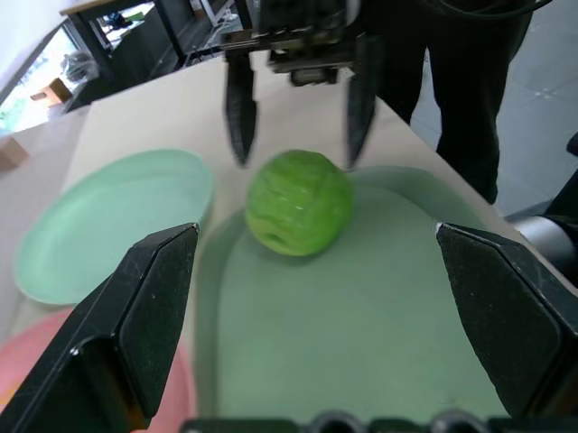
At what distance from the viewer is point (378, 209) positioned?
26.8cm

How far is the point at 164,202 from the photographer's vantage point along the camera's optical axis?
1.117ft

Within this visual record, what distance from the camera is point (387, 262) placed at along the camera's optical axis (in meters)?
0.237

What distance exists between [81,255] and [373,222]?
0.259 meters

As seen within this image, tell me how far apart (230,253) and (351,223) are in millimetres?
94

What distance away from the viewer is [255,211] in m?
0.225

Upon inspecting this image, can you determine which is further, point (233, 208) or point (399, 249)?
point (233, 208)

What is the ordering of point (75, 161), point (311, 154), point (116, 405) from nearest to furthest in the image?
point (116, 405) → point (311, 154) → point (75, 161)

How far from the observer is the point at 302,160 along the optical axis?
0.233 metres

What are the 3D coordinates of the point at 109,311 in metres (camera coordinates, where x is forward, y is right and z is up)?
(0.062, -0.031, -0.017)

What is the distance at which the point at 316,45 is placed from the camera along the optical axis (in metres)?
0.208

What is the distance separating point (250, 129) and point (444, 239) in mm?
183

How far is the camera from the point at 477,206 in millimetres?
253

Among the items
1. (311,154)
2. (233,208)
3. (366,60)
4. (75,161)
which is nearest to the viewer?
(366,60)

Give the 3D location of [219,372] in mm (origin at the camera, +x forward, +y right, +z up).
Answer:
(214, -42, -94)

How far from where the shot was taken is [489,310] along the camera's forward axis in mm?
78

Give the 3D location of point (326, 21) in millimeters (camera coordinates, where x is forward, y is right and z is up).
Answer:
(195, 21, 109)

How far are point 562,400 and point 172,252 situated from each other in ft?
0.264

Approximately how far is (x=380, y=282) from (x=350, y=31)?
0.502 ft

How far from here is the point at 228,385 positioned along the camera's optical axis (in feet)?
0.681

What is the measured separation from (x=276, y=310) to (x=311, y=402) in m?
0.061

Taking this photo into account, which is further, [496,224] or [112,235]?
[112,235]

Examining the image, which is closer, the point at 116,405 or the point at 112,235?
the point at 116,405
